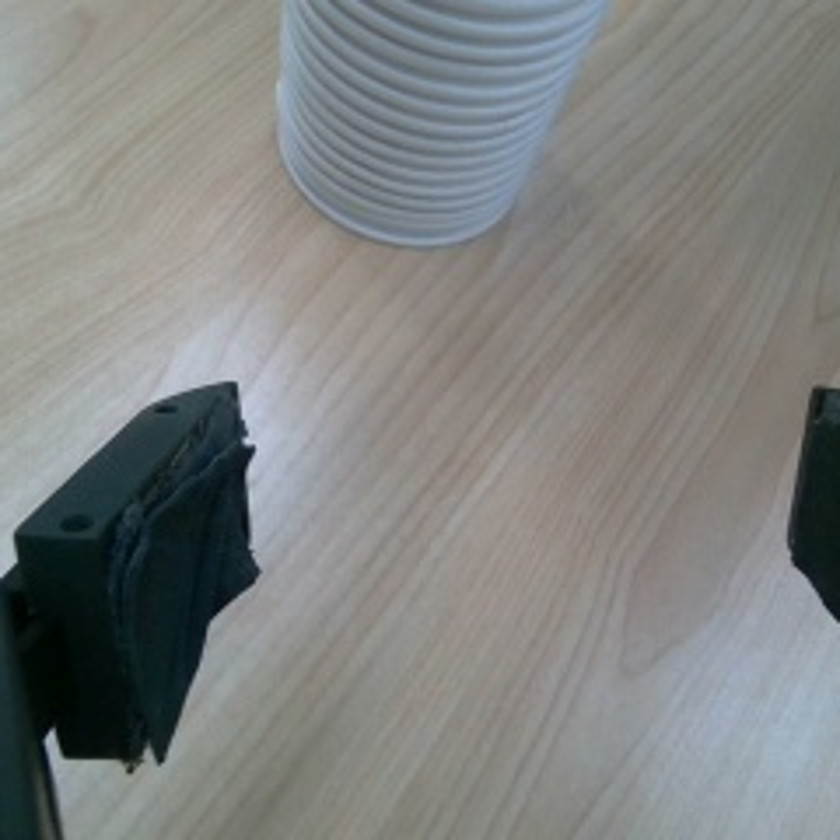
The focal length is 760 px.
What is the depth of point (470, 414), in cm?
19.2
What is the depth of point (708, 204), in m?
0.239
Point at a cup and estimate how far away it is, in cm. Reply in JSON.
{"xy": [421, 89], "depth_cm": 15.9}
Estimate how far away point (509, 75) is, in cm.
15.8
